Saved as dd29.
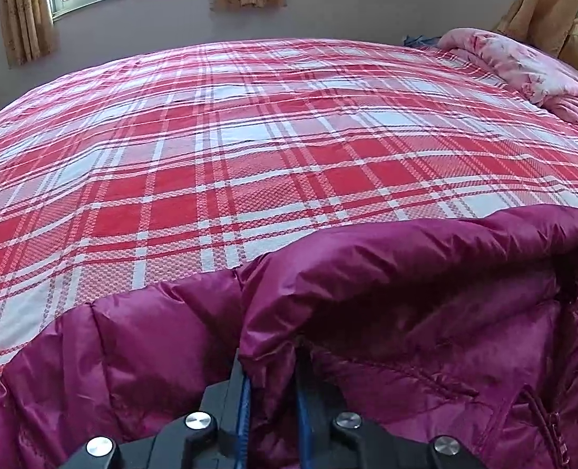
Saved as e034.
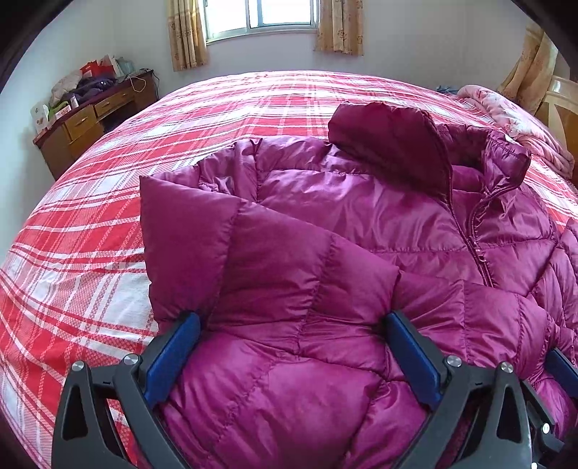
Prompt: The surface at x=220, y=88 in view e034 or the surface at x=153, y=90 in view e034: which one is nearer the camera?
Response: The surface at x=220, y=88 in view e034 sits closer.

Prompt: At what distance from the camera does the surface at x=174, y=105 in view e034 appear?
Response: Maybe 47.5cm.

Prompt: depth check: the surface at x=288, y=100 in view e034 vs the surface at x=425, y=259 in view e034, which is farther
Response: Looks like the surface at x=288, y=100 in view e034.

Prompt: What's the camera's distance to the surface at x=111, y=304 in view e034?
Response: About 11.9cm from the camera.

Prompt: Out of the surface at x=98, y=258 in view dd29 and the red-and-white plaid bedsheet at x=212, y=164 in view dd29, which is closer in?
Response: That's the surface at x=98, y=258 in view dd29.

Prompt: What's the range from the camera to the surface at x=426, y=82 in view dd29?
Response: The camera is 51.3cm from the surface at x=426, y=82 in view dd29.

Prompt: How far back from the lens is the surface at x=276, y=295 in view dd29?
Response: Roughly 9.9cm from the viewpoint.

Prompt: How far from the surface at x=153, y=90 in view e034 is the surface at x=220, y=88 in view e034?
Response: 166.9cm or so.

